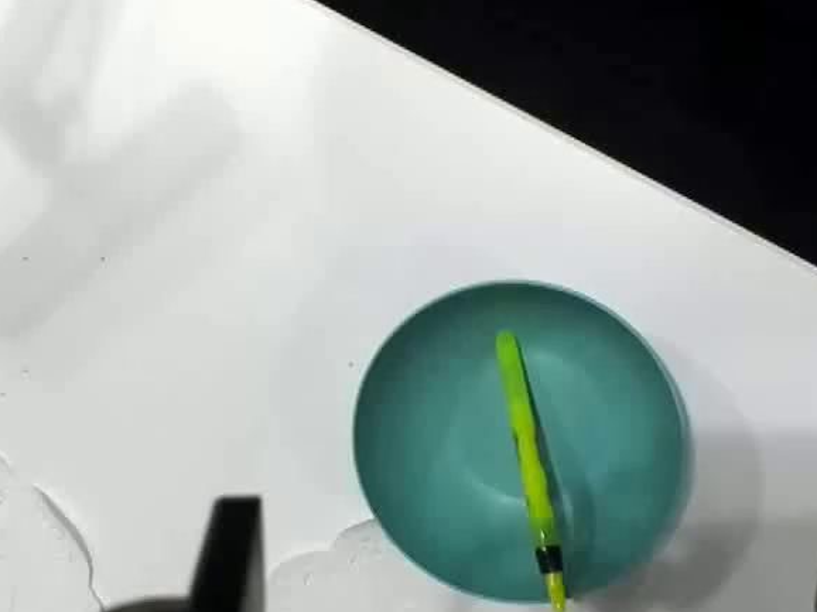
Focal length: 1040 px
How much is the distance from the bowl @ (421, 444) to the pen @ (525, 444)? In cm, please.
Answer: Roughly 6.5 cm
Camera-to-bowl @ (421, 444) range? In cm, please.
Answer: Roughly 60.6 cm
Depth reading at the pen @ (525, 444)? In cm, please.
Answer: Roughly 57.0 cm
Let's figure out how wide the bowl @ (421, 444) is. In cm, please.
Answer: Roughly 17.3 cm
